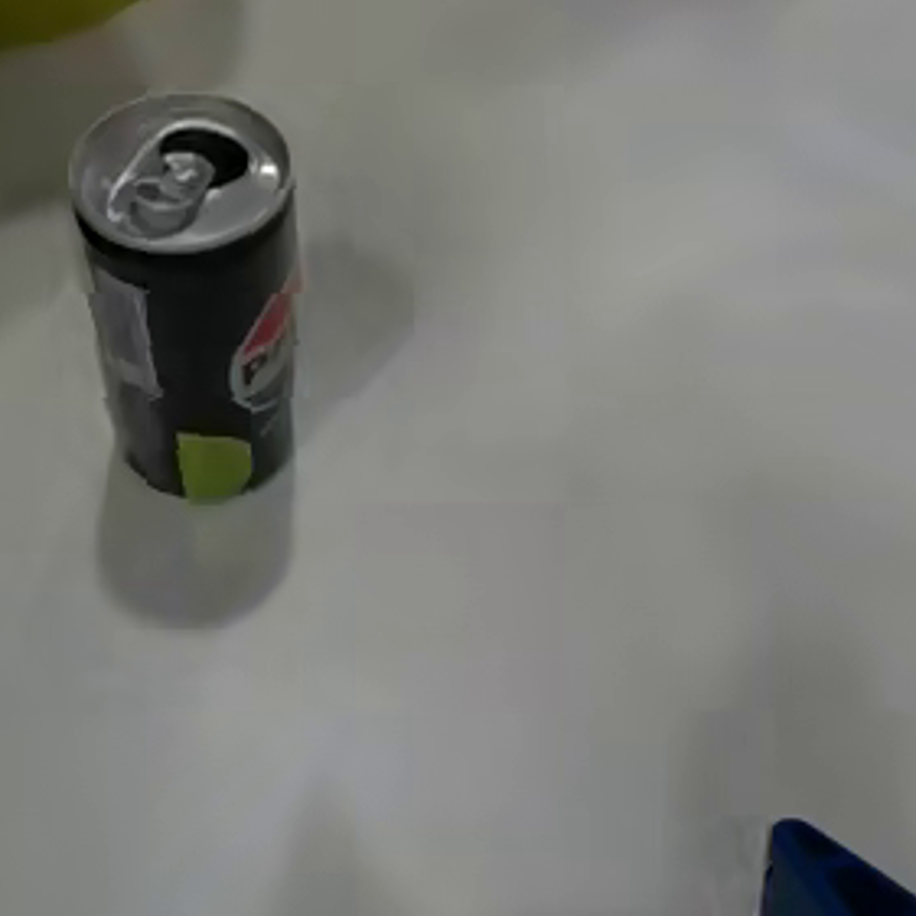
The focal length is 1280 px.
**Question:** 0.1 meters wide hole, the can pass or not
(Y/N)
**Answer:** Y

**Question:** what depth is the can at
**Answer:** 0.286 meters

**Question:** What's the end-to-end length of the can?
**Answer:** 0.112 meters

